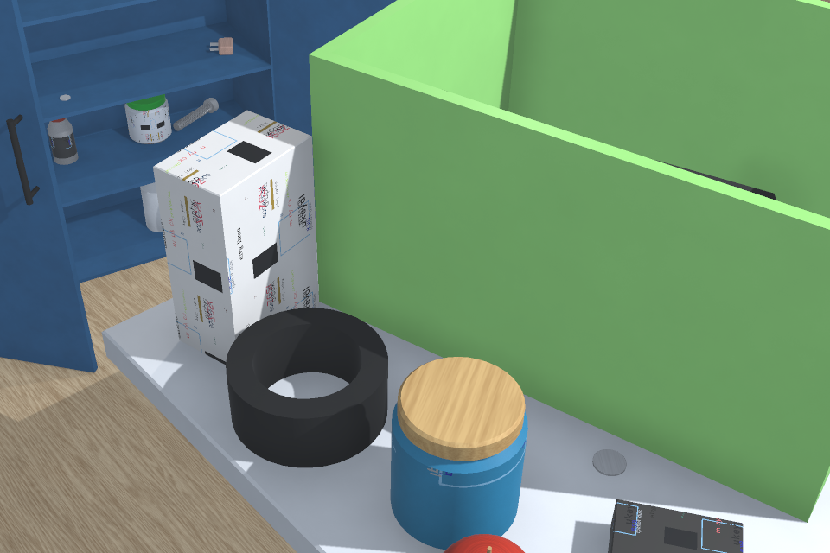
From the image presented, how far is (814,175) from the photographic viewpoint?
0.889 meters

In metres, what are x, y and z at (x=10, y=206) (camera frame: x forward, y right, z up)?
(1.787, -0.674, 0.117)

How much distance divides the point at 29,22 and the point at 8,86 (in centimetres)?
27.1

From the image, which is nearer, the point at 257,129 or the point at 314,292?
the point at 257,129

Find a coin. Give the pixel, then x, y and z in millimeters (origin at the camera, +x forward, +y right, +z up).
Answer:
(609, 462), at (738, 134, -128)

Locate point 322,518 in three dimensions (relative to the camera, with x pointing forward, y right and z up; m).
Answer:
(0.697, -0.060, -0.158)

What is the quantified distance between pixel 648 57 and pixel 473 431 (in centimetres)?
43.5

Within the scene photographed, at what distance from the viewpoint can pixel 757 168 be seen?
914mm

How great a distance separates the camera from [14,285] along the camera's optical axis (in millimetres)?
1901

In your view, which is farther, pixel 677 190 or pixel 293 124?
pixel 293 124

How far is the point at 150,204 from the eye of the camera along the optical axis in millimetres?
2298

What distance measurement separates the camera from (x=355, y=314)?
852mm

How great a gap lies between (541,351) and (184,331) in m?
0.272

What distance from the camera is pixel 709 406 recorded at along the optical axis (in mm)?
699

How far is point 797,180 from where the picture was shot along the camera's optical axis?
90.0 cm

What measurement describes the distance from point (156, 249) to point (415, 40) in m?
1.573

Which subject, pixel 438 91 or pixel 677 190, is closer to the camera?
pixel 677 190

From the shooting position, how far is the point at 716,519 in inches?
26.42
